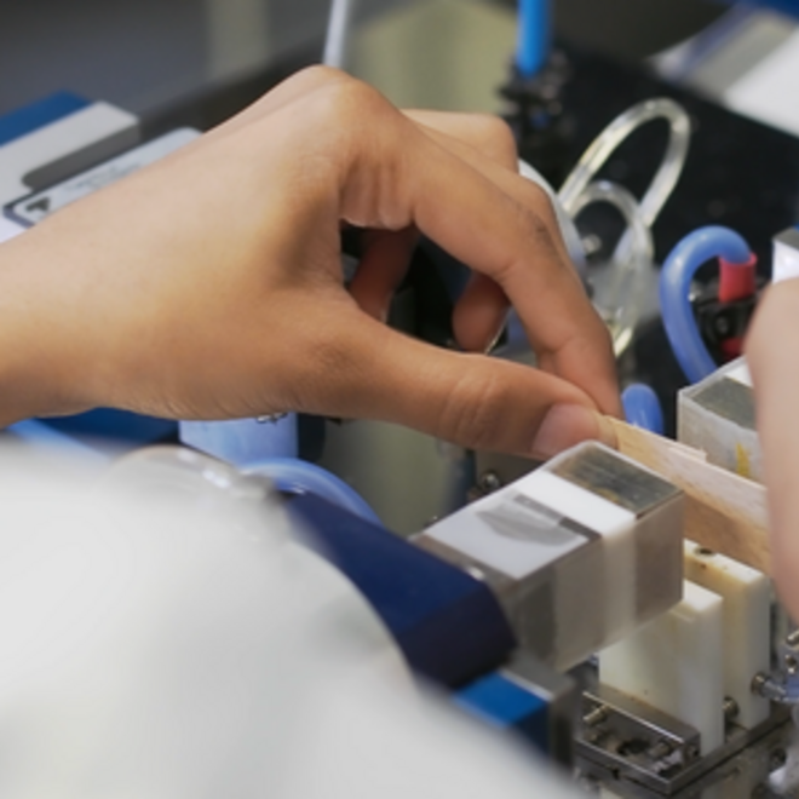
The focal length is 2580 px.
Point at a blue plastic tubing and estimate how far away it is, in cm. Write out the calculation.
Position in the image: (682, 291)
Endpoints: (683, 373), (708, 226)
Size in the image = √((708 − 683)² + (373 − 226)²) = 149 px
Real size ≈ 4.4 cm
Depth = focal length × real size ÷ size in the image = 2580 × 4.4 ÷ 149 = 76.2 cm
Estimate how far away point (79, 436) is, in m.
0.76
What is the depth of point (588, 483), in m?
0.62
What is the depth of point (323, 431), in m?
0.74
